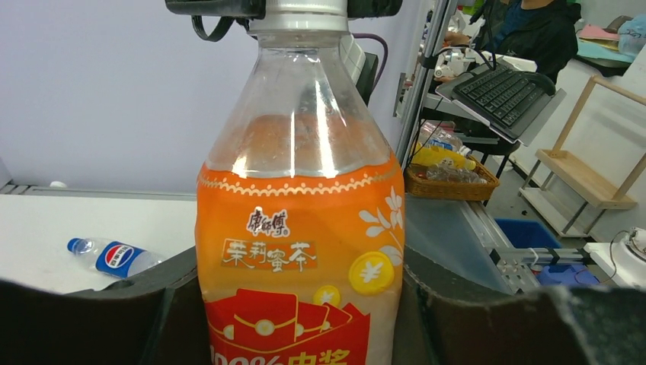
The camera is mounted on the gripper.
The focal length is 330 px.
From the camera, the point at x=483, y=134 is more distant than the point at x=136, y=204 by 50.0 centimeters.
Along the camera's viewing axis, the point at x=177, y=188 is 93.3 centimeters out.
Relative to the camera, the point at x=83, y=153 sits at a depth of 84.8 centimeters.
